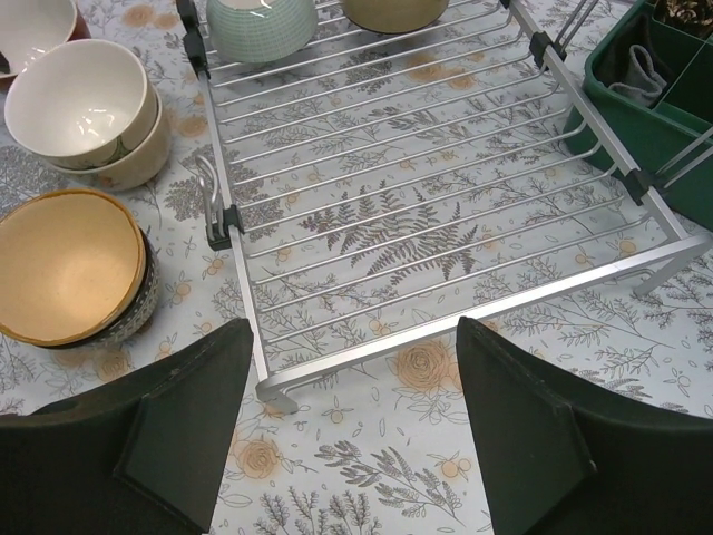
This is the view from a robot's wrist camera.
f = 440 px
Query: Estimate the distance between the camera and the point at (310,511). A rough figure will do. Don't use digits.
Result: Thirty-one centimetres.
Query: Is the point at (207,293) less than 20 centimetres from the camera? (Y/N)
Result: N.
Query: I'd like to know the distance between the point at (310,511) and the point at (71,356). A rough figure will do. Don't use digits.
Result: Twenty-three centimetres.
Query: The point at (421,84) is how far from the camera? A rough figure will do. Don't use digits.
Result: Forty-six centimetres.
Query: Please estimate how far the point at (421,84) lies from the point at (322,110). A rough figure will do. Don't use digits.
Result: Eleven centimetres.
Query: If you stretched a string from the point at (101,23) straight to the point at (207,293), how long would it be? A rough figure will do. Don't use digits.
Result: Forty centimetres.
